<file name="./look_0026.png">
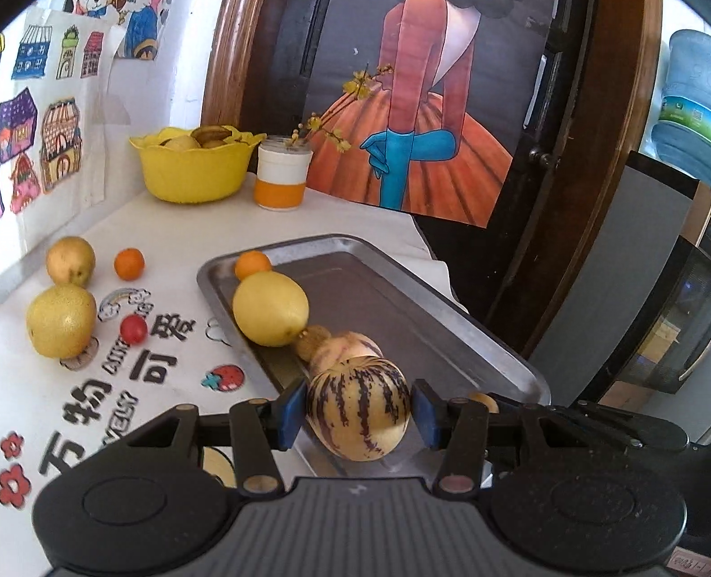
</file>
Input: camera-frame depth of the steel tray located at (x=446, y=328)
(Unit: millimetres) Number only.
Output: 308
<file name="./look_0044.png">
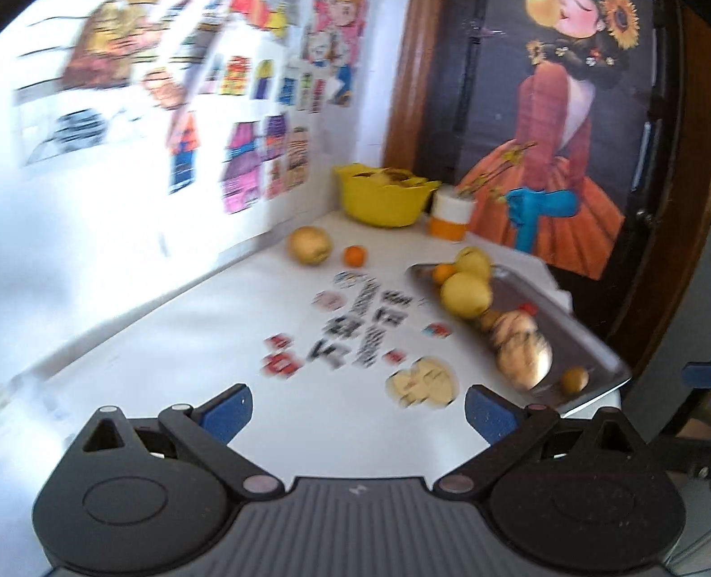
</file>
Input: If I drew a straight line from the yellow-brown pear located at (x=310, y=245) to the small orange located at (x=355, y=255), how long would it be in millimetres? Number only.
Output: 69
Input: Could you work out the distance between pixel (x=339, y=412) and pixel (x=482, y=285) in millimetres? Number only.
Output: 233
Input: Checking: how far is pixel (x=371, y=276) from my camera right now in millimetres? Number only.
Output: 458
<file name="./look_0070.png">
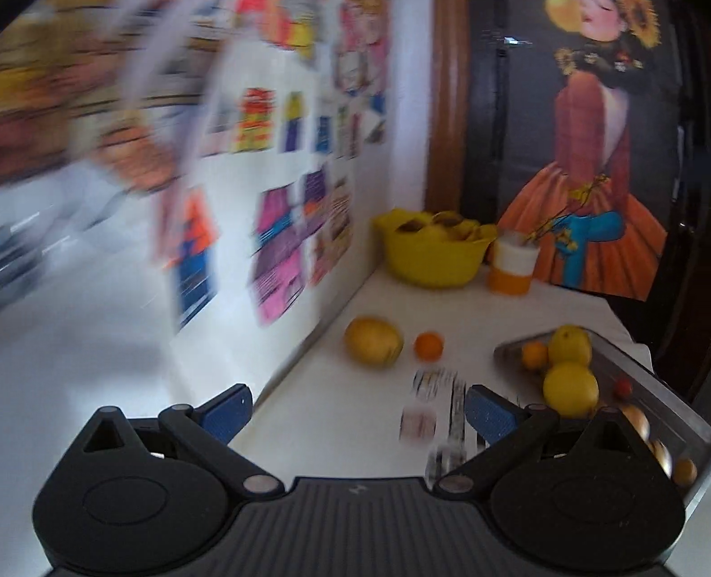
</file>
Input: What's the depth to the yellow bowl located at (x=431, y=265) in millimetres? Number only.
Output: 511
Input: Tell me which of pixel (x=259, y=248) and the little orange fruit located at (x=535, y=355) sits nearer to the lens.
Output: pixel (x=259, y=248)
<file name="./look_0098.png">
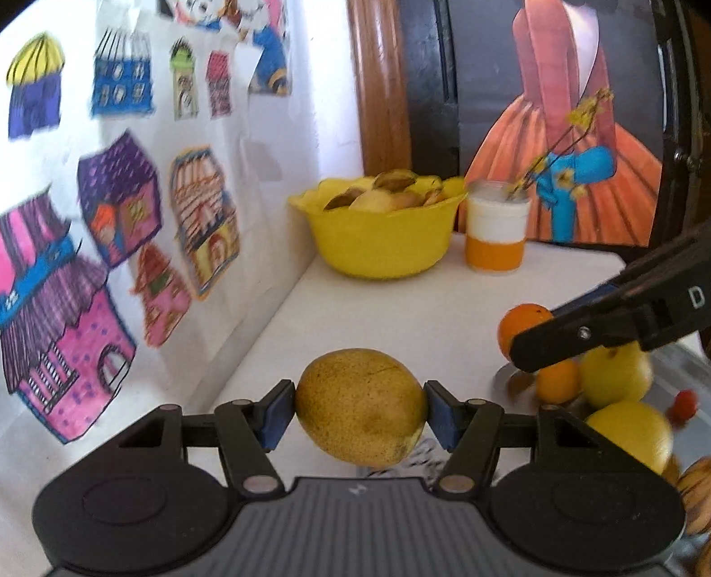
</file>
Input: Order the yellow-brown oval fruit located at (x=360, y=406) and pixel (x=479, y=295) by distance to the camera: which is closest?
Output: yellow-brown oval fruit located at (x=360, y=406)
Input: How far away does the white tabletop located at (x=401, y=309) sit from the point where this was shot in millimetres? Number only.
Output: 337
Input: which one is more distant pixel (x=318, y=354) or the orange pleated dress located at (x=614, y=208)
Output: orange pleated dress located at (x=614, y=208)
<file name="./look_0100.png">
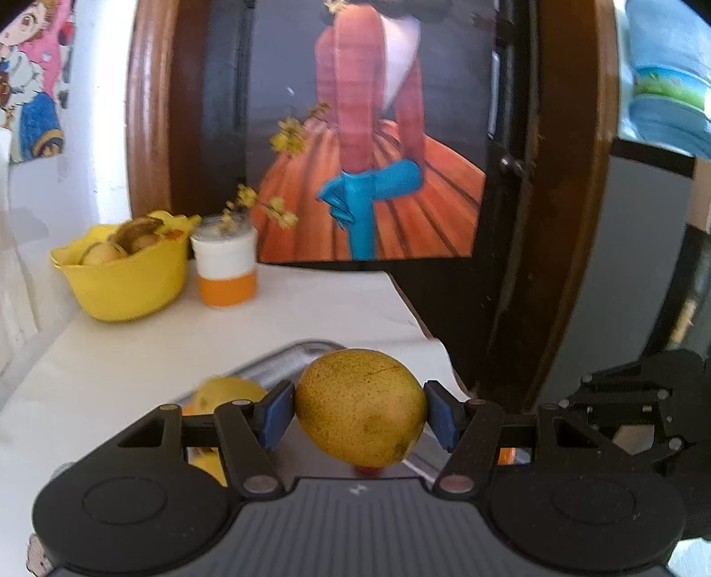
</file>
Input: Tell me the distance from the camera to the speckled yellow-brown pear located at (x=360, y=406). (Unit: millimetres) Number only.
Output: 125
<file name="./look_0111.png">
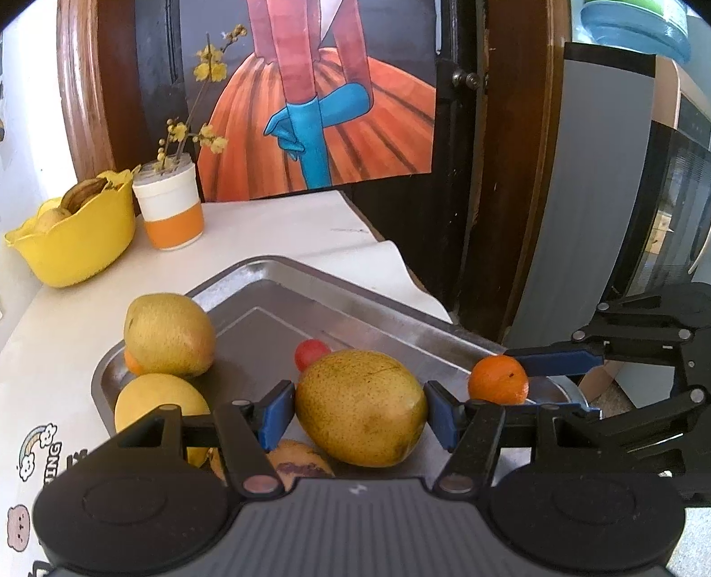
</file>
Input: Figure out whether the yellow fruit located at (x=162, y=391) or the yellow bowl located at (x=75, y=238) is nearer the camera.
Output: yellow fruit
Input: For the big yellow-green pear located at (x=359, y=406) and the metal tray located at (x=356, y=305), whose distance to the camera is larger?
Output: metal tray
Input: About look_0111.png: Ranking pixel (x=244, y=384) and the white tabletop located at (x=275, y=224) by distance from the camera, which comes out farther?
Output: white tabletop located at (x=275, y=224)
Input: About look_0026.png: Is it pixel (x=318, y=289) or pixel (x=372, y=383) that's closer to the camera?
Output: pixel (x=372, y=383)
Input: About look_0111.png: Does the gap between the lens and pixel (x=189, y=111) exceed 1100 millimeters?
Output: no
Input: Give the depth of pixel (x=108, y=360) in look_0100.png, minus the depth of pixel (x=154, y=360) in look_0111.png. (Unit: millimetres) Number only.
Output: 128
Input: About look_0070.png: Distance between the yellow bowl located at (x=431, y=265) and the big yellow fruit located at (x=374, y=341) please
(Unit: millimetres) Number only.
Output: 226
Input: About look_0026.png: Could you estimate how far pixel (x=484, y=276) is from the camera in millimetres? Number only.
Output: 1072
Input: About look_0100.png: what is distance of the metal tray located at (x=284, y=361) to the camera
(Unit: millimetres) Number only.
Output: 296
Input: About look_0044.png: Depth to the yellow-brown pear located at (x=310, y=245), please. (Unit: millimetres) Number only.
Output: 429
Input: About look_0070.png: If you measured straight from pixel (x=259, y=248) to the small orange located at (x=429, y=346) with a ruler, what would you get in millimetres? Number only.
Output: 214
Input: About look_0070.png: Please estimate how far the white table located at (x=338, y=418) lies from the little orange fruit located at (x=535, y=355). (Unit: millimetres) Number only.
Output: 234
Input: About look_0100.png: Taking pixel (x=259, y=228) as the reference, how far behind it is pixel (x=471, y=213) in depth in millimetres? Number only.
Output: 117
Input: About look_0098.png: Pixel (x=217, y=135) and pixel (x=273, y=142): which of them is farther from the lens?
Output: pixel (x=273, y=142)
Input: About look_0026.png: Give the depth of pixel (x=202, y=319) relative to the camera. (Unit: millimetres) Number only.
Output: 260
